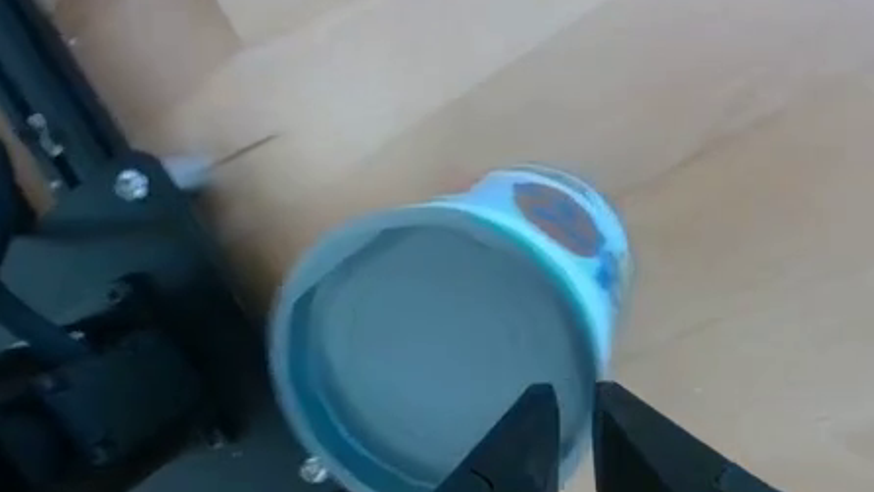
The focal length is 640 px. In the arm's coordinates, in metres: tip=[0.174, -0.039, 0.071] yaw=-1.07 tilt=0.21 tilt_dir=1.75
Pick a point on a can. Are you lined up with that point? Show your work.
Can: at (451, 302)
Where the gripper would land: (572, 384)
Error right in the image ≈ -0.024 m
Error up in the image ≈ 0.014 m
Image right, in the arm's axes = (cos(yaw), sin(yaw)) = (cos(-1.07), sin(-1.07)) = (0.480, -0.877)
Image up, in the arm's axes = (-sin(yaw), cos(yaw)) = (0.877, 0.480)
Move = error right * image right + error up * image up = -0.024 * (0.480, -0.877) + 0.014 * (0.877, 0.480) = (0.001, 0.028) m
Goal = tip + move = (0.174, -0.039) + (0.001, 0.028) = (0.175, -0.011) m
Length of the move = sqrt(0.001^2 + 0.028^2) = 0.028 m
Lined up (within 0.02 m)? 0.028 >= 0.02, so no
